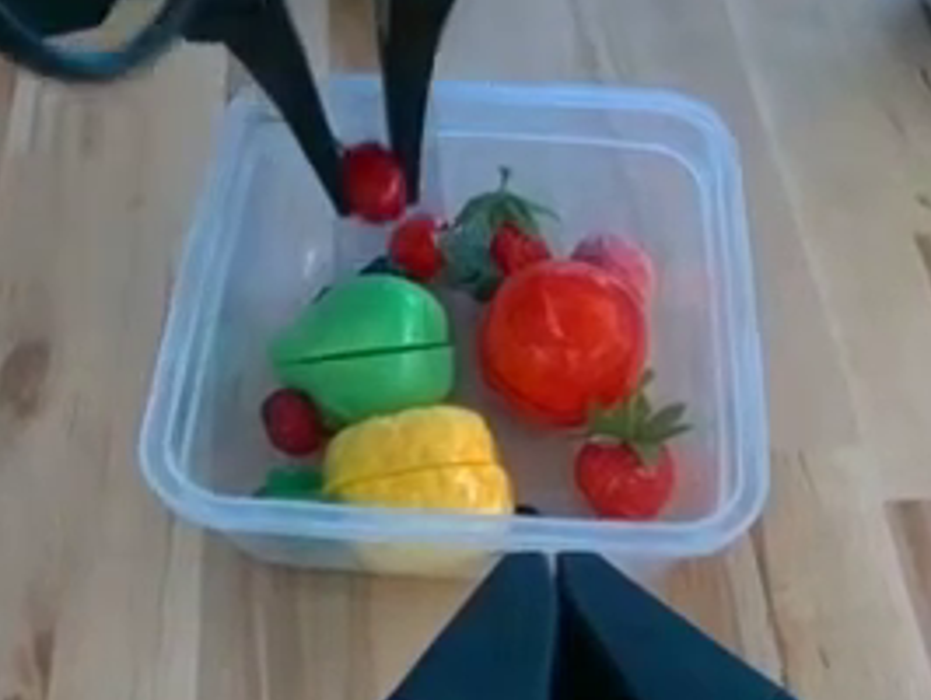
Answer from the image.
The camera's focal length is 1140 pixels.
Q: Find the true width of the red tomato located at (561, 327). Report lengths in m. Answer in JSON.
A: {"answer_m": 0.053}
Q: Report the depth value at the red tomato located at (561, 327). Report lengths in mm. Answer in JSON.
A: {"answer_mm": 361}
